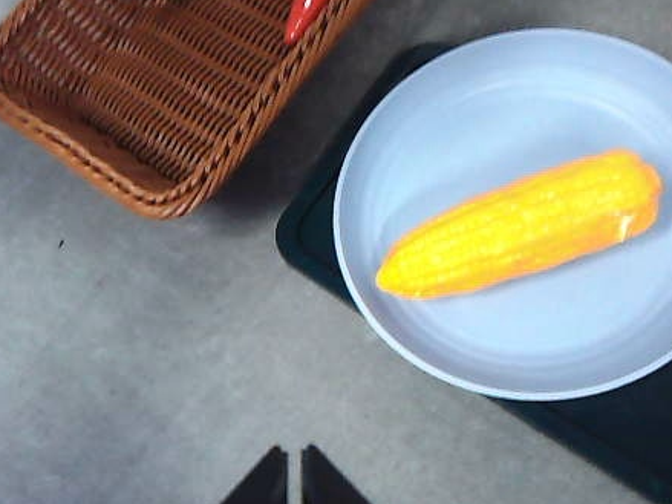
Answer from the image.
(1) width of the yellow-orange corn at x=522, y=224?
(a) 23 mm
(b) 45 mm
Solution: (b)
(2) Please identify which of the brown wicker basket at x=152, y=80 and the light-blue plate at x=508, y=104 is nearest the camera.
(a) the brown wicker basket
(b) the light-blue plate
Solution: (b)
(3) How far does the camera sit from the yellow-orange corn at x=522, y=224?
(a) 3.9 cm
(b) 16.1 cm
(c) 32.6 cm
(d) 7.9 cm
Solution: (c)
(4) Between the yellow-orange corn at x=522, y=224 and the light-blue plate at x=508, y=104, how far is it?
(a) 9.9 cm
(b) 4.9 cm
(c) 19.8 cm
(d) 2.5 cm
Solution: (a)
